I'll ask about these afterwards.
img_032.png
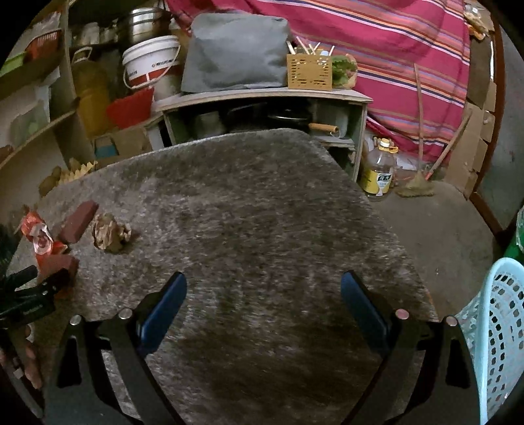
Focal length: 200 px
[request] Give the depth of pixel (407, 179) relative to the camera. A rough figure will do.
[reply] Around 101 centimeters.
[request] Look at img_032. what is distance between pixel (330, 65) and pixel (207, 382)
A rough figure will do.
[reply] Around 77 centimeters.
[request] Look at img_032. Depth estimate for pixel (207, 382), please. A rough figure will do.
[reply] Around 9 centimeters.
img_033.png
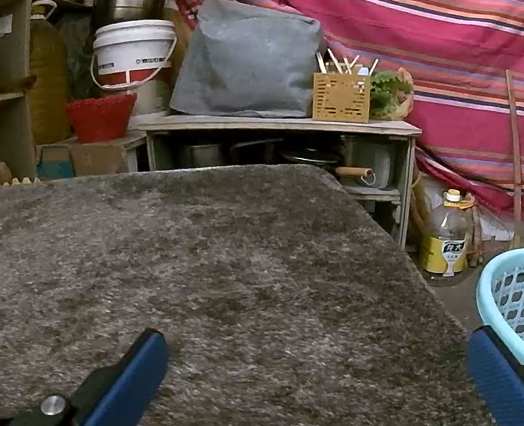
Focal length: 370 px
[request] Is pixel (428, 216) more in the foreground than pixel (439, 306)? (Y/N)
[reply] N.
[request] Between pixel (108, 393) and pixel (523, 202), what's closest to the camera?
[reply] Pixel (108, 393).
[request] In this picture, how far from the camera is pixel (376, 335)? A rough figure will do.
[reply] Around 23 centimeters.
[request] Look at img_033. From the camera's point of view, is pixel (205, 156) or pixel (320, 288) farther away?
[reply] Pixel (205, 156).
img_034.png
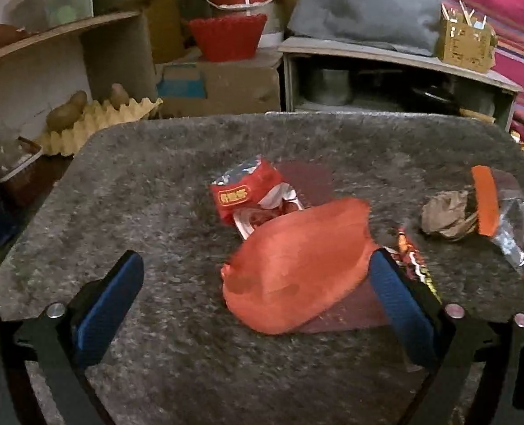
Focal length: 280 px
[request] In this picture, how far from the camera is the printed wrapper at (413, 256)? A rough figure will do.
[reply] Around 17 centimeters.
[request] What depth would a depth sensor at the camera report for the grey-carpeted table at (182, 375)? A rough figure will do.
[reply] Around 15 centimeters.
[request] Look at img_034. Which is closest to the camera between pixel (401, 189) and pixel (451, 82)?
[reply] Pixel (401, 189).
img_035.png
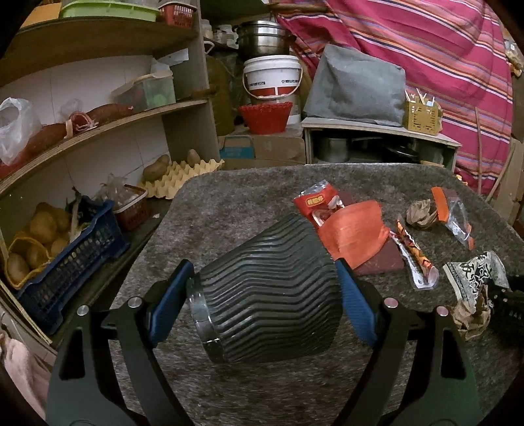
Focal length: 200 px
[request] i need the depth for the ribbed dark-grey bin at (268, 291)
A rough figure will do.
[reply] Around 9 centimeters.
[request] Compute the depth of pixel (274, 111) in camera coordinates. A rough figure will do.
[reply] Around 73 centimeters.
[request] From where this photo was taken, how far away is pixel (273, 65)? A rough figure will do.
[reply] Around 78 centimeters.
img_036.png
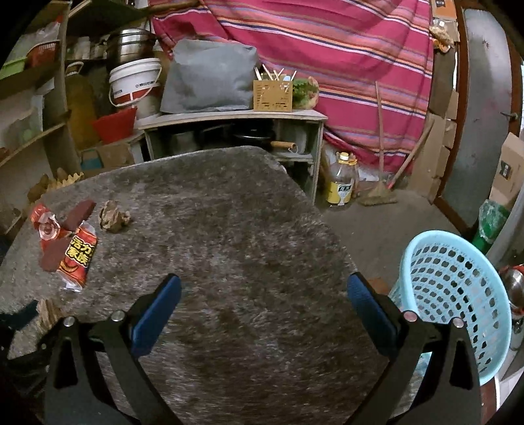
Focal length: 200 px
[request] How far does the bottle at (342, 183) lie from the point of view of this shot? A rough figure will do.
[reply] Around 104 centimeters.
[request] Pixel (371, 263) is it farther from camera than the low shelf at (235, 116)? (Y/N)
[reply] Y.
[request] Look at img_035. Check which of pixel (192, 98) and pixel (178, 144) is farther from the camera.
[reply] Pixel (178, 144).
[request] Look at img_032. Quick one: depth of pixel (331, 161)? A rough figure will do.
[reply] Around 28 centimeters.
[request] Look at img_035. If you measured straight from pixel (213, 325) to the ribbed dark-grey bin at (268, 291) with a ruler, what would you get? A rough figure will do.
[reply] Around 3 centimeters.
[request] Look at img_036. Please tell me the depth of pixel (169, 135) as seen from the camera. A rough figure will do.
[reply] Around 81 centimeters.
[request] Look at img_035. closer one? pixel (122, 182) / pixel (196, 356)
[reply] Pixel (196, 356).
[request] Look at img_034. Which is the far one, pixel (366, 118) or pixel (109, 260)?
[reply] Pixel (366, 118).
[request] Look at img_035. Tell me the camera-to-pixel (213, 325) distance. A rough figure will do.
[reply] Around 7 centimeters.
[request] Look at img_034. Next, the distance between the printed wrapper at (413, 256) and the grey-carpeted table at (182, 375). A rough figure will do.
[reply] Around 17 centimeters.
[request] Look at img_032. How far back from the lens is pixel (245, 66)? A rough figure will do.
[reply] Around 58 centimeters.
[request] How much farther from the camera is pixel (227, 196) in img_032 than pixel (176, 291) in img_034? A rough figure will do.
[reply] 4 centimeters.
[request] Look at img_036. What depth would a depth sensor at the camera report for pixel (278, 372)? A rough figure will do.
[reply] Around 12 centimeters.
